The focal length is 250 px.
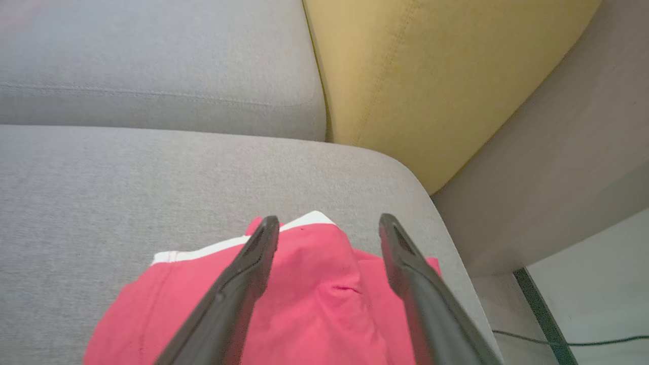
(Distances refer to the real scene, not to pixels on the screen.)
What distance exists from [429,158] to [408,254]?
459mm

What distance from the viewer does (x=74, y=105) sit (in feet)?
1.16

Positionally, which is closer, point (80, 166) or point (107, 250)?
point (107, 250)

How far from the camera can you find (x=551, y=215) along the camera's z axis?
42.3 centimetres

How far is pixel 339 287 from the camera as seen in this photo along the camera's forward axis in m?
0.18

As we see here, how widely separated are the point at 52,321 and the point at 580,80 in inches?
26.13

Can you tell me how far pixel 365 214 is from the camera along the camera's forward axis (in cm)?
29.1

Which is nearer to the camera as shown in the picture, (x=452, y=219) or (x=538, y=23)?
(x=538, y=23)

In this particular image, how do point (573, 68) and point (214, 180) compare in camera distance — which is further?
point (573, 68)

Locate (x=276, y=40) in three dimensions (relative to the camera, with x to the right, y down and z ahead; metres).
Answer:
(-0.105, -0.355, 0.539)

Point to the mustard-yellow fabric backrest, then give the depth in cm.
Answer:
[430,75], 35.6 cm

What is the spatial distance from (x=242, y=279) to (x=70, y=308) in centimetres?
18.4

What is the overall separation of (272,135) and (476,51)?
32.8 centimetres

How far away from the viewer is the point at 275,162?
12.27 inches

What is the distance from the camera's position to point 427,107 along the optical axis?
0.40 m

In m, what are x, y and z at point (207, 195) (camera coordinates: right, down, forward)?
(-0.119, -0.008, 0.252)

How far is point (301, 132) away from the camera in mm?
459

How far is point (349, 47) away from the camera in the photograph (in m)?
0.44
